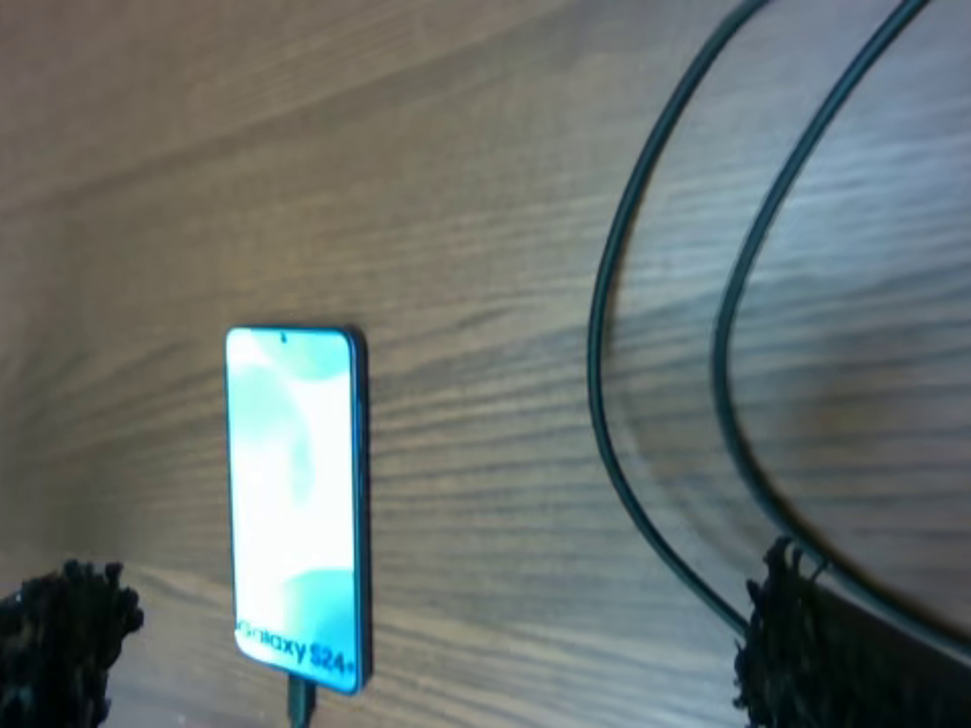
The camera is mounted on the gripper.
Question: left or right of the jaws: the phone at <294, 367>
Answer: Left, as far as I can tell.

Question: What advance is still needed to bring the fingertips level with the phone at <294, 367>?
Answer: Close to 18.2 cm.

